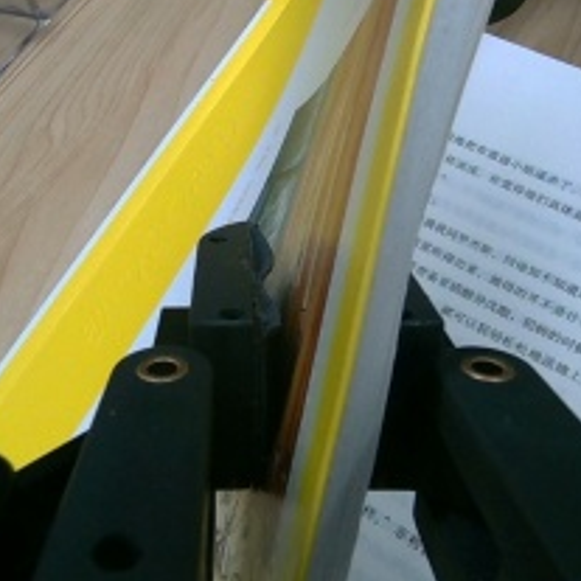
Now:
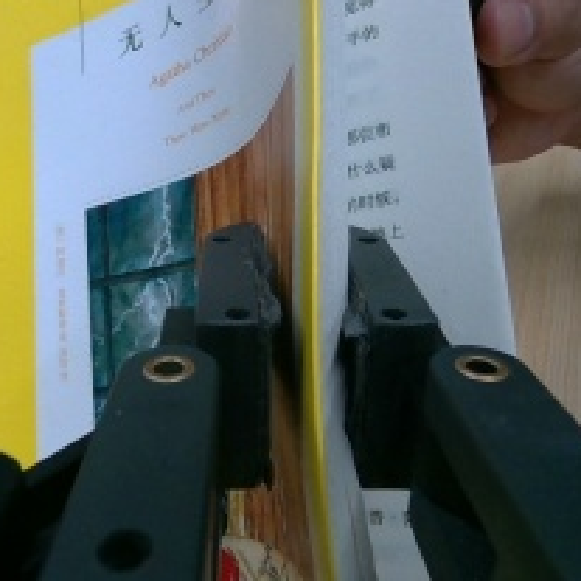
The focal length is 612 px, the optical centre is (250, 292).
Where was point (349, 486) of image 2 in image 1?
moved
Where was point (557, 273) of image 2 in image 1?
out of view
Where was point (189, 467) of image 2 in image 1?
on the gripper
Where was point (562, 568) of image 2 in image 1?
on the gripper
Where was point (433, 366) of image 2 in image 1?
on the gripper
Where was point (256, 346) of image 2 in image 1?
on the gripper
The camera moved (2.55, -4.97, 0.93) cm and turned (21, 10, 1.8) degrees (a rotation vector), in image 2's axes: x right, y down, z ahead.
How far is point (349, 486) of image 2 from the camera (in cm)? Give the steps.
Same point in image 1: it moved, so can't triangulate
Depth by eye ≈ 8.7 cm
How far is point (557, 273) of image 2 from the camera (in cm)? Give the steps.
Same point in image 1: out of view, so can't triangulate
Depth by eye ≈ 28.5 cm
